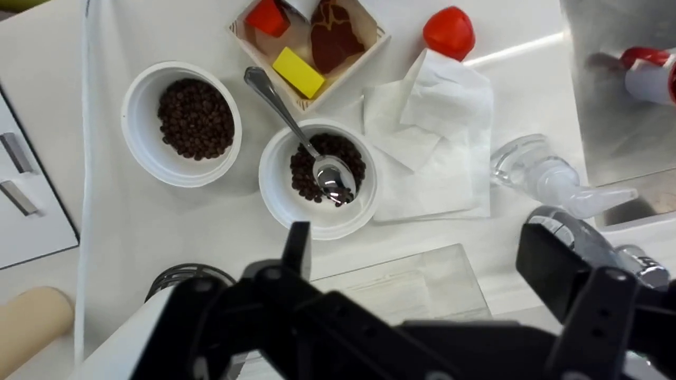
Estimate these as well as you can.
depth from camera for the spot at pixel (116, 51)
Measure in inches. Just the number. 20
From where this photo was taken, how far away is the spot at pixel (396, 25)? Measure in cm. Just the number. 47
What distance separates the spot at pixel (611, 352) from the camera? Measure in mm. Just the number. 78
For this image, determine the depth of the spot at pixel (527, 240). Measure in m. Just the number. 0.15
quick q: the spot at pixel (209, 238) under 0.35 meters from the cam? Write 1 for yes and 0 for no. 0
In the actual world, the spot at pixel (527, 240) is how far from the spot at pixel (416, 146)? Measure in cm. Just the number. 35
